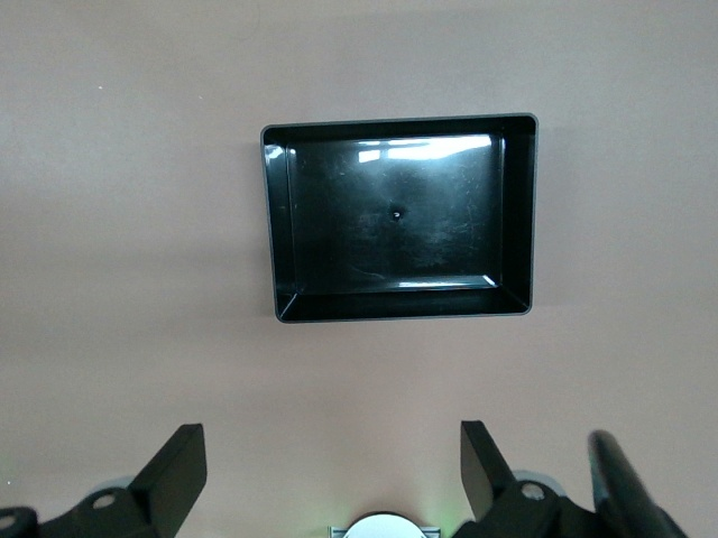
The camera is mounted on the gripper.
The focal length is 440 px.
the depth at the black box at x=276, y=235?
Close to 22.5 inches.

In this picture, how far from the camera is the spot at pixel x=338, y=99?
23.1 inches.

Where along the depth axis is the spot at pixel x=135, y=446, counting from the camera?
Close to 27.9 inches.

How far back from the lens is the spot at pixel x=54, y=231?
Close to 25.0 inches.

